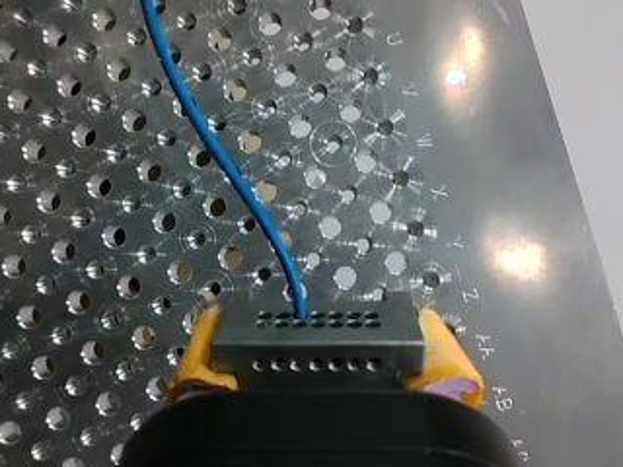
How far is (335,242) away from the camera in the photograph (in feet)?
0.724

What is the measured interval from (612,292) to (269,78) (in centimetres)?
15.1

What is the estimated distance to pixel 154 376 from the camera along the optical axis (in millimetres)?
221

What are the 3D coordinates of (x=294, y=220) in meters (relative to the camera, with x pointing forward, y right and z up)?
(0.221, -0.006, 0.005)

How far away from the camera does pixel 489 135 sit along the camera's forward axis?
0.221 meters

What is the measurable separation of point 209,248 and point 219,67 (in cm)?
6.9

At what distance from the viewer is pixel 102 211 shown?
0.733 ft

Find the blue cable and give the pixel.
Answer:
(224, 162)

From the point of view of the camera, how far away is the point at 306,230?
0.725 ft

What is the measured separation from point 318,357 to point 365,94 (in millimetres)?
139

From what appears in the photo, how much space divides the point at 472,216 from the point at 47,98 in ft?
0.548

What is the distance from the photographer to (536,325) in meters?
0.218

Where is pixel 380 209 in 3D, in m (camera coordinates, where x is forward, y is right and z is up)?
(0.220, 0.026, 0.009)

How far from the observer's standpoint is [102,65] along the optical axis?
0.739ft

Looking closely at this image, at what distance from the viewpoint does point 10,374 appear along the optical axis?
0.222m

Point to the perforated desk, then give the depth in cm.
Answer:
[10,195], 22.4 cm

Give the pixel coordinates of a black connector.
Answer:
(318, 353)
